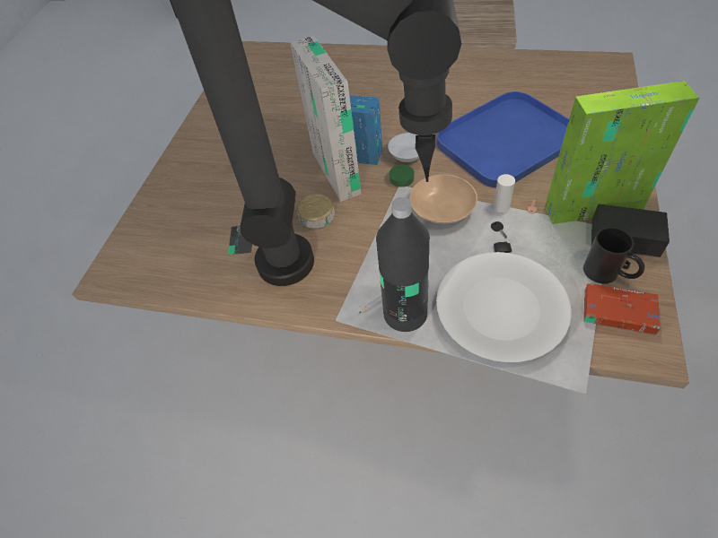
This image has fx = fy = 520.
How far does the bowl at (443, 199) lie from the point of view of this shot? A rough figure will do.

The depth is 120 centimetres.

Please compare the tray at (504, 137) and the box at (637, 225) and say which is nearer to the camera.

The box, by the look of it.

Identify whichever of point (462, 295) and the bottle at (404, 267) lies farther from the camera.

It would be point (462, 295).

which is deeper point (489, 258) or point (303, 160)

Point (303, 160) is the more distant one.

Who's closer to the camera, point (20, 475) or point (440, 56)?

Point (440, 56), it seems.

Point (333, 312): less than 60 centimetres from camera?

nope

